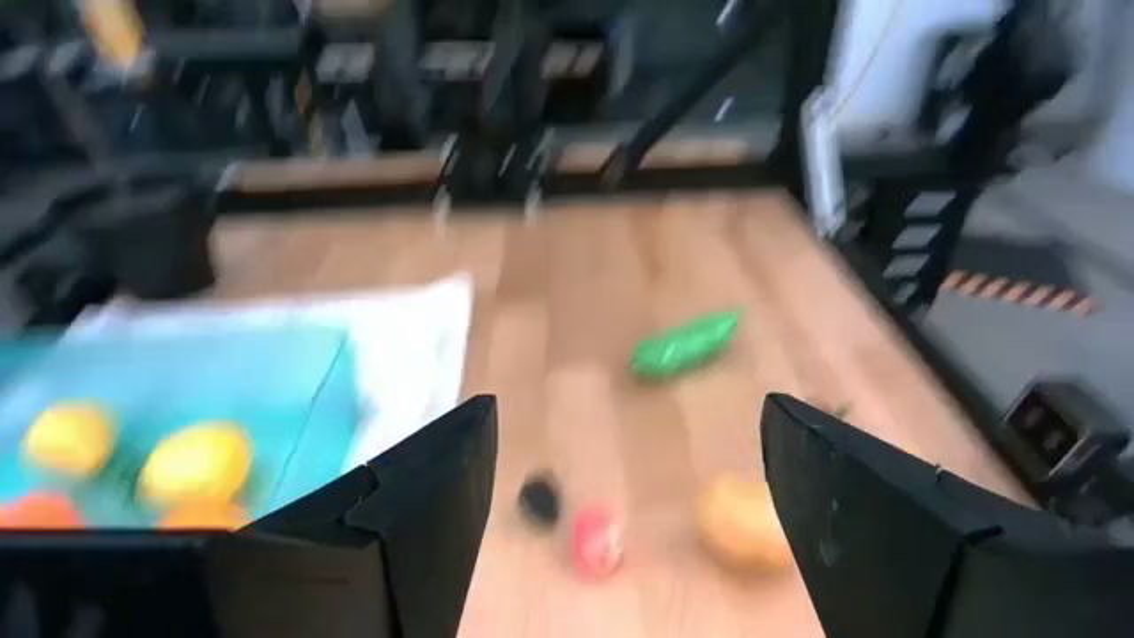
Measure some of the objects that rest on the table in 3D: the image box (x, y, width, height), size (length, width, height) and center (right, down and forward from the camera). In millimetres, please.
- pink round object: [572, 507, 52, 73], [27, 26, 22], [17, 121, 304] mm
- small black object: [519, 475, 41, 51], [20, 20, 20], [-16, 106, 328] mm

